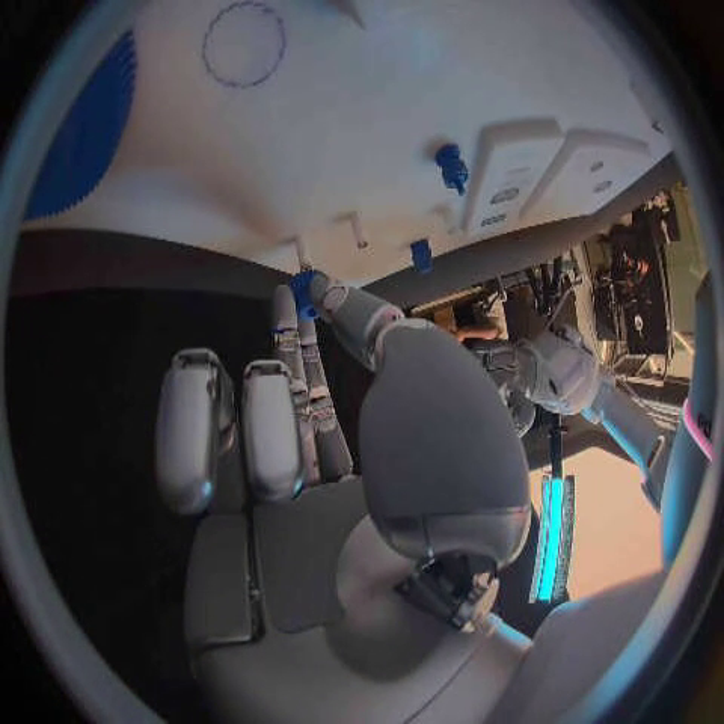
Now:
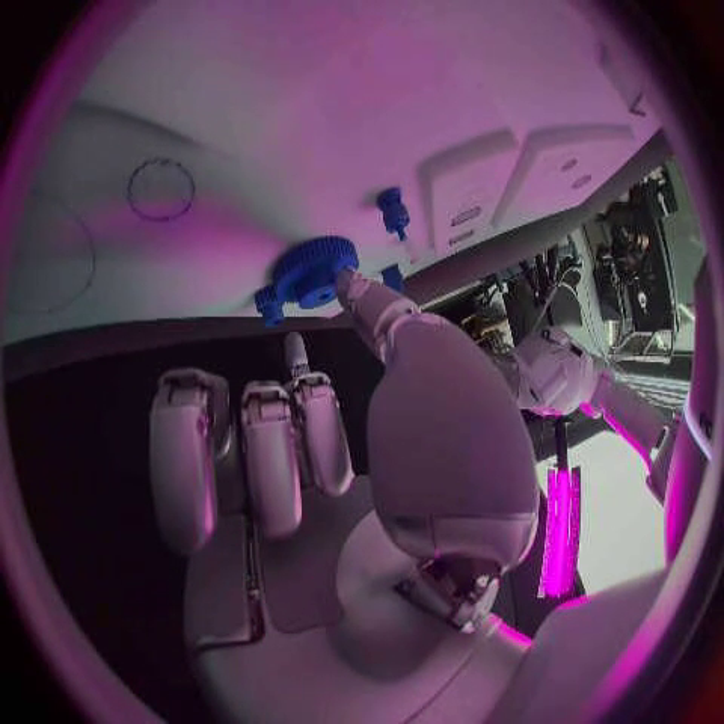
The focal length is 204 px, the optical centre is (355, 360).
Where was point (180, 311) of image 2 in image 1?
[199, 237]
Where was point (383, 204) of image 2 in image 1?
[442, 159]
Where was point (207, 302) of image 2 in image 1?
[233, 232]
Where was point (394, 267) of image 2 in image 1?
[424, 242]
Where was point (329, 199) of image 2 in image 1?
[399, 134]
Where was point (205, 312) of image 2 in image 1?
[227, 248]
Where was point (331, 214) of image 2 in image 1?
[393, 154]
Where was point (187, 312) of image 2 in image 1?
[207, 242]
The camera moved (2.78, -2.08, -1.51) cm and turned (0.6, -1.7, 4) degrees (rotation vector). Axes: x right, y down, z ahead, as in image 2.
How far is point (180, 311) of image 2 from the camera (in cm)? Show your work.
Match in image 1: (199, 237)
Lens distortion: too large to triangulate
Depth by eye: about 10.1 cm
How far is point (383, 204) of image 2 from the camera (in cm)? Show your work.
Match in image 1: (442, 159)
Lens distortion: too large to triangulate
Depth by eye: about 9.4 cm
